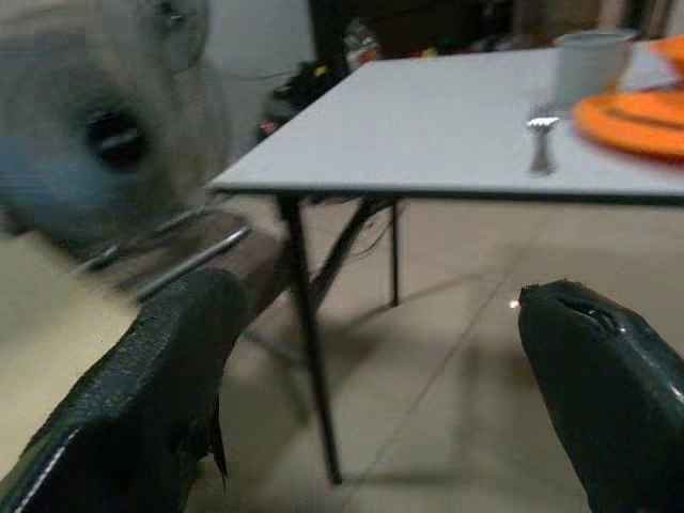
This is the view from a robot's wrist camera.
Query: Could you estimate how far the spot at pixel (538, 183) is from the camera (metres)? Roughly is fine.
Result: 0.42
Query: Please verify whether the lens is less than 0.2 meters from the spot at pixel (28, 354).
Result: No.
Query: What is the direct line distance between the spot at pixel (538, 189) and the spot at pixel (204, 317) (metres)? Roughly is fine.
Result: 0.40
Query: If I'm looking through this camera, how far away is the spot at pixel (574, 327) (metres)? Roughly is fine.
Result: 0.08
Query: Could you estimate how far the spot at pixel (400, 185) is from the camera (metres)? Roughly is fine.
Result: 0.46
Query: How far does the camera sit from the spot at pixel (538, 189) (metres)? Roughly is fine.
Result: 0.41
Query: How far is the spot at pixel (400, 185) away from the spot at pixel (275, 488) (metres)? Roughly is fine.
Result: 0.74
